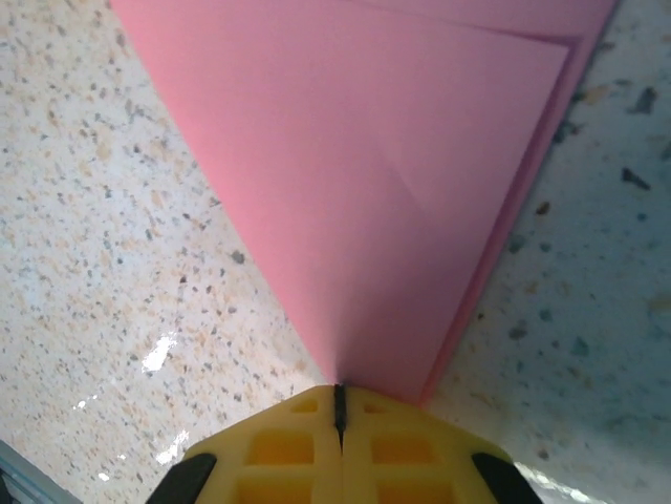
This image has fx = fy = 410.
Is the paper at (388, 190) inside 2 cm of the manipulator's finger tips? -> No.
